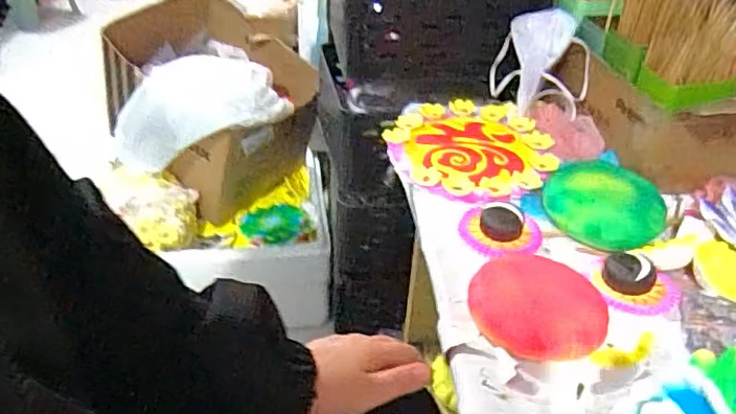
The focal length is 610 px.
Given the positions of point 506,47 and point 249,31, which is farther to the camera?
point 249,31

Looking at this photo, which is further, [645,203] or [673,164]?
[673,164]

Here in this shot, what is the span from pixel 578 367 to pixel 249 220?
80.6 cm

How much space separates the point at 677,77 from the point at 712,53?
39 mm

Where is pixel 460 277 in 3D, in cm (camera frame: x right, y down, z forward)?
(8.4, 6.4, 55.8)

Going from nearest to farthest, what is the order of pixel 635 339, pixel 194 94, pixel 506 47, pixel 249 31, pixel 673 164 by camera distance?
pixel 635 339 → pixel 673 164 → pixel 506 47 → pixel 194 94 → pixel 249 31

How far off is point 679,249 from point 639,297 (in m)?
0.062

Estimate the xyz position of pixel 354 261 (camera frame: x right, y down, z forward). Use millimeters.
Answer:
(-22, 91, 1016)

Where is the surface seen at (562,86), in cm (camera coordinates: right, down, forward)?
(23.8, -14.8, 75.1)

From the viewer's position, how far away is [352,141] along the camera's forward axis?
0.873 meters

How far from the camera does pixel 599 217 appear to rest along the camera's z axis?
587 millimetres

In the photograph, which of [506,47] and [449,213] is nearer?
[449,213]

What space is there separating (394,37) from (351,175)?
225 millimetres

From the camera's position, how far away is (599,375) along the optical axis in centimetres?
47.9

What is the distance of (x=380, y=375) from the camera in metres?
0.440

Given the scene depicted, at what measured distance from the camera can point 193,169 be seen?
1.134 m

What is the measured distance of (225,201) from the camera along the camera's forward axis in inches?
47.35

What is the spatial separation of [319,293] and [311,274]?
0.038m

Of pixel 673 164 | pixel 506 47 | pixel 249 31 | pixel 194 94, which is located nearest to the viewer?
pixel 673 164

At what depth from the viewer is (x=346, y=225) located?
98.3 cm

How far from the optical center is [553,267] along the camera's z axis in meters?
0.543

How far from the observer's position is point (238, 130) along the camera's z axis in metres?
1.010

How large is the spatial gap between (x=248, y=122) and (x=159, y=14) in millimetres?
406
